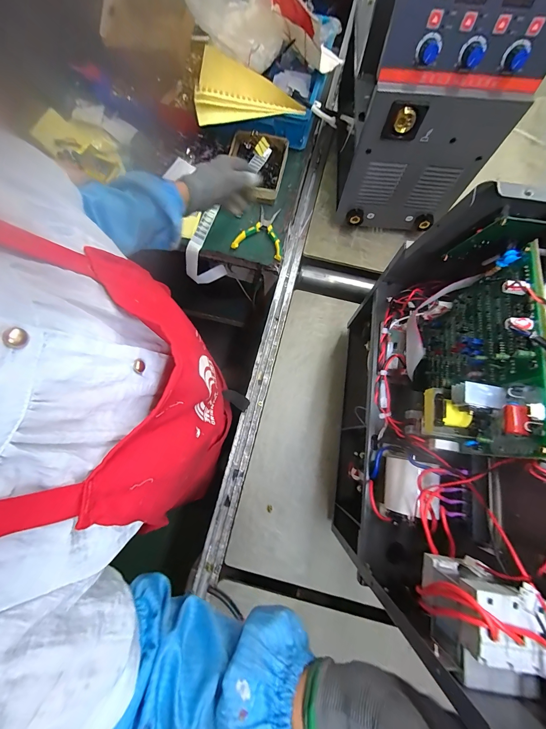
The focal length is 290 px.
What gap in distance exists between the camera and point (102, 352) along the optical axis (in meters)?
0.20

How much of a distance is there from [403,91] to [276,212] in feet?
1.16

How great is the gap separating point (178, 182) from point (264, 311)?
0.71 m

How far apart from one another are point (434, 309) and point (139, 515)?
0.39 m

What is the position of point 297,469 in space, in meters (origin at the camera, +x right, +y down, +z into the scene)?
(0.050, 0.219, 0.612)

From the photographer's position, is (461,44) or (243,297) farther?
(243,297)

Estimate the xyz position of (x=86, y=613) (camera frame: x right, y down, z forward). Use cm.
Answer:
(-13.2, 17.6, 20.9)

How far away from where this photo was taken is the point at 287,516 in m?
0.59

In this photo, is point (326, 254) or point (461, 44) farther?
point (326, 254)

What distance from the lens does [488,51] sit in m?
0.41

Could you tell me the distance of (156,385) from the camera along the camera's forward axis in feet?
0.81

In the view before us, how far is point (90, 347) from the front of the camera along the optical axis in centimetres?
18.8

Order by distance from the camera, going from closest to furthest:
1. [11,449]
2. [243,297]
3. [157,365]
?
[11,449] < [157,365] < [243,297]

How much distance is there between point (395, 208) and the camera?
0.67m

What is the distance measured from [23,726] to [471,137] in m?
0.84

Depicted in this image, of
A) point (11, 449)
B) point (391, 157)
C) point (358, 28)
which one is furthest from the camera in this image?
point (358, 28)

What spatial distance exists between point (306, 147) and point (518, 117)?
1.656ft

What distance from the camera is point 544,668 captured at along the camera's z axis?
196mm

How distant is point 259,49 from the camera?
0.70 m

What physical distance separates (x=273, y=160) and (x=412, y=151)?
39.0 centimetres

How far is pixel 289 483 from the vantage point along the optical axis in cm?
60.5

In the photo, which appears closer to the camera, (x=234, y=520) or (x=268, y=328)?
(x=234, y=520)

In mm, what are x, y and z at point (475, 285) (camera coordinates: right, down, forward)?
(222, -87, 323)
